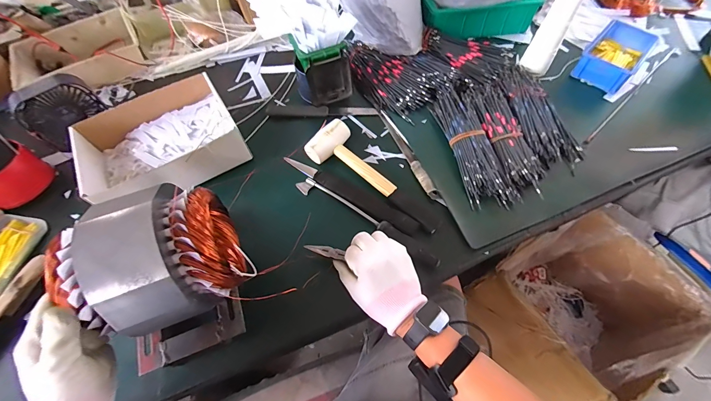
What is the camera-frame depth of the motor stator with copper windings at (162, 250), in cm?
35.1
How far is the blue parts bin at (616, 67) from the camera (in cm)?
63.7
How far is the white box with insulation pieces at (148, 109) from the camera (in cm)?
54.9
